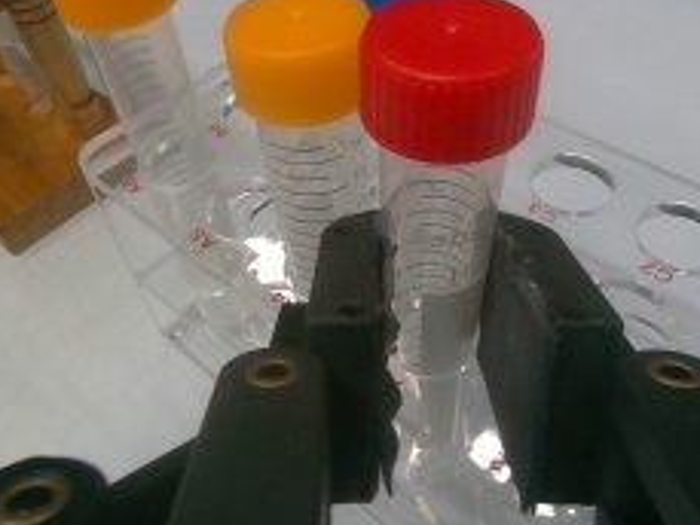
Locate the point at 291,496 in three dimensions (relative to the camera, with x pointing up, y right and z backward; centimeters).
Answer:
(-1.9, -0.5, -5.4)

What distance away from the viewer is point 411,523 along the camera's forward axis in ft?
0.536

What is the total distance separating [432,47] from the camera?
0.060 meters

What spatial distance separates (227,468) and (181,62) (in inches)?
3.67

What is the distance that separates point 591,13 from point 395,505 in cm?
24.9

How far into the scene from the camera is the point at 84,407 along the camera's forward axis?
192mm

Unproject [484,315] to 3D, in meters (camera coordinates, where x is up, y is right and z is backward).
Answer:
(-0.007, 0.019, -0.093)

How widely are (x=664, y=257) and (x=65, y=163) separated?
202 millimetres

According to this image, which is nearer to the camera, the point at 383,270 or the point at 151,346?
the point at 383,270

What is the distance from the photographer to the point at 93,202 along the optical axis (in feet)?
0.813

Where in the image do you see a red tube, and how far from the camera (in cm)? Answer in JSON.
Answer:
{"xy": [447, 144], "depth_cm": 6.3}

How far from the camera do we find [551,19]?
305 mm

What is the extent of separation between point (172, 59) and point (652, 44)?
24.1 centimetres

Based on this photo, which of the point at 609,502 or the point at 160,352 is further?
the point at 160,352

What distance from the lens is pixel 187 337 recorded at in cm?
20.4

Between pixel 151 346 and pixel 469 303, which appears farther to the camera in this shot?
pixel 151 346

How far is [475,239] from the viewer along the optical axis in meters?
0.079

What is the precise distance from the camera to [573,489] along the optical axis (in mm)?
79
